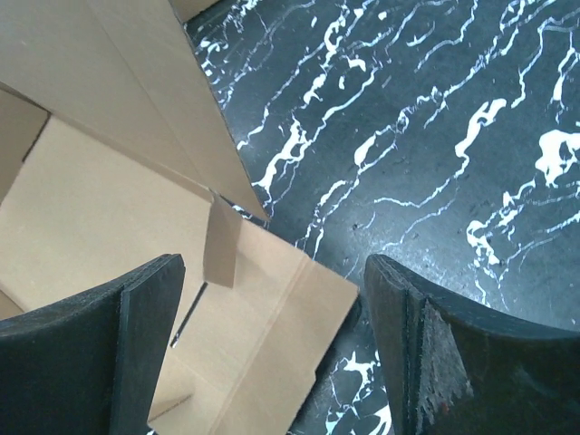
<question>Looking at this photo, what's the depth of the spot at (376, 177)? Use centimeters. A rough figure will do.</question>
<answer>approximately 27 cm</answer>
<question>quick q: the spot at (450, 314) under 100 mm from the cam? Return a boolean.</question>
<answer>true</answer>
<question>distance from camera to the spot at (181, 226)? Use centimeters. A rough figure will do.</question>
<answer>approximately 31 cm</answer>
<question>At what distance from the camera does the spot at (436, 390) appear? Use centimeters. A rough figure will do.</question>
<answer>approximately 8 cm</answer>
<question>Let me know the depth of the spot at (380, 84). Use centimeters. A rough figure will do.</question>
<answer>approximately 29 cm</answer>
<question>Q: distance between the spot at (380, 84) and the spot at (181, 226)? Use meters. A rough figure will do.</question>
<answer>approximately 0.20 m</answer>
